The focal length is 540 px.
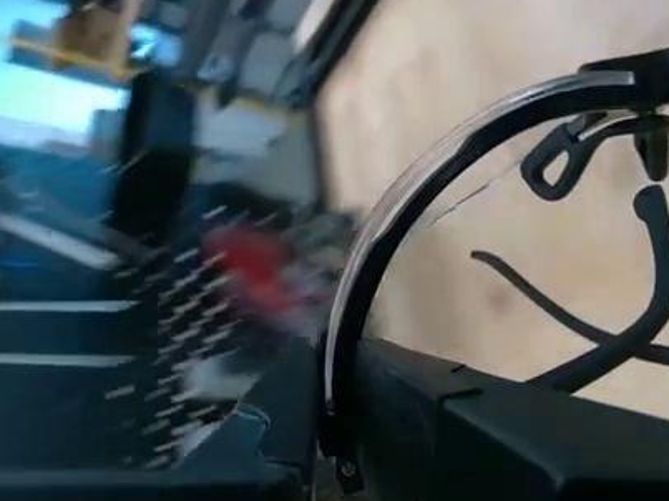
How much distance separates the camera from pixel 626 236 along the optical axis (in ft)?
1.148

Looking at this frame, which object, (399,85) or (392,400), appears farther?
(399,85)

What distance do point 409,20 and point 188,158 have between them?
356 mm

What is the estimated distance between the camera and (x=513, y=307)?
41.7 centimetres

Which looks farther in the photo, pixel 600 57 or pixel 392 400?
pixel 600 57

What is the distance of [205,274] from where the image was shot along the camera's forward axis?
1.450 ft

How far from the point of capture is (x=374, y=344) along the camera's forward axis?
9.9 centimetres

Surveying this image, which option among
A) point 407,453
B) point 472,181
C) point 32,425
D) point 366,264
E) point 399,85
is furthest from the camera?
point 399,85

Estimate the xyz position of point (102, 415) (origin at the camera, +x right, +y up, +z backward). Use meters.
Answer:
(-0.166, -0.118, -0.368)

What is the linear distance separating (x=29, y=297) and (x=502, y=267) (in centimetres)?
36.3

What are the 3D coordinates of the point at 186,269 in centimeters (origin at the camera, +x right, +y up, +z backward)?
(-12.4, -1.6, -44.2)

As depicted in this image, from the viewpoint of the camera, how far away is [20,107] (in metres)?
2.621

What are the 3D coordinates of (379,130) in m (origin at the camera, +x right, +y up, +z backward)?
(0.051, 0.139, -0.636)

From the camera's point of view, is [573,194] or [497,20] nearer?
[573,194]

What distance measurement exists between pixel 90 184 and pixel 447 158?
43.3 centimetres

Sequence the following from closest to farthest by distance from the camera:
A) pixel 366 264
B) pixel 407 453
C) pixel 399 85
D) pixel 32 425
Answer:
1. pixel 407 453
2. pixel 366 264
3. pixel 32 425
4. pixel 399 85

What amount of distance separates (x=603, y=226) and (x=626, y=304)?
55mm

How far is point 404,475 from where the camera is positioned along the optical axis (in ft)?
0.230

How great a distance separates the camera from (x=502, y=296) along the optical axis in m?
0.429

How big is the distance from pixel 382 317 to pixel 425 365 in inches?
18.91

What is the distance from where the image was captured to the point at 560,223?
0.394m

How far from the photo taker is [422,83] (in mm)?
575

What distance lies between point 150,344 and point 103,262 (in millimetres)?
77
